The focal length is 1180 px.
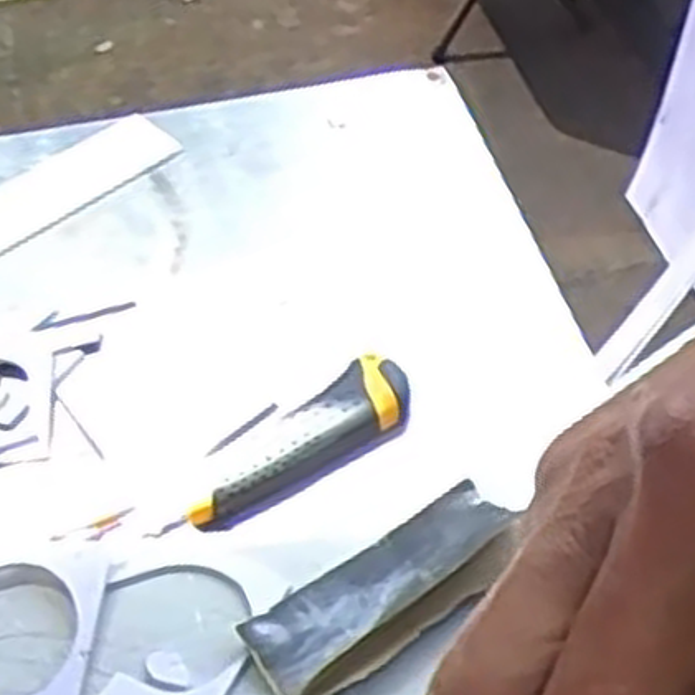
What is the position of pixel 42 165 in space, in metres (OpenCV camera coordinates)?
(-0.202, -0.120, 0.778)

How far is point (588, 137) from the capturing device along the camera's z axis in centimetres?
200.1

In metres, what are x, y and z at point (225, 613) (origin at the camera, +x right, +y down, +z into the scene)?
(-0.055, 0.119, 0.536)

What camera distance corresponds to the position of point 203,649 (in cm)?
52.5

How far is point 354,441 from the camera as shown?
0.60 metres

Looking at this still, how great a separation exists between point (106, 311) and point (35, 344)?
0.146 feet

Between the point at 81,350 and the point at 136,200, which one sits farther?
the point at 136,200

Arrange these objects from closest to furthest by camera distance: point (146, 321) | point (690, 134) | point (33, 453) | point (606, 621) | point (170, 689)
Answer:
point (606, 621)
point (170, 689)
point (33, 453)
point (146, 321)
point (690, 134)

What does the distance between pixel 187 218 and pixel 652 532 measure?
1.920 feet

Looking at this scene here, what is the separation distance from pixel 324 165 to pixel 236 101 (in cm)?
7.8

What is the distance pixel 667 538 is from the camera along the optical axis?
179mm

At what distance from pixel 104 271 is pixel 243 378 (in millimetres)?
105

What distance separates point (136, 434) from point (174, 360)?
2.89 inches

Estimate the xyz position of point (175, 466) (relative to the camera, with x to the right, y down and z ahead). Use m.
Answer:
(-0.089, 0.061, 0.614)

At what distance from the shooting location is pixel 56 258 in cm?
70.8

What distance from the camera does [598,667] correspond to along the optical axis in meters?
0.18

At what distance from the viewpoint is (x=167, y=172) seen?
30.39 inches

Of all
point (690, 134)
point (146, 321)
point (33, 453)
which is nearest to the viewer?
point (33, 453)

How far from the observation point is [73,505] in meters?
0.58

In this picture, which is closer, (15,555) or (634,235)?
(15,555)

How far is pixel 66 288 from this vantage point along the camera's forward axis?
0.69 metres

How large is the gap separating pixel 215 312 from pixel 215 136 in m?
0.15

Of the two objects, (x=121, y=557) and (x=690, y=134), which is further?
(x=690, y=134)
